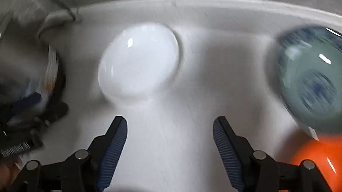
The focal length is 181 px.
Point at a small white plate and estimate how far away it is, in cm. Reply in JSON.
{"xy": [138, 65], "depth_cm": 30.0}
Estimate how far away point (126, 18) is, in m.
0.338
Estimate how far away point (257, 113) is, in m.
0.197
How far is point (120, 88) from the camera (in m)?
0.293
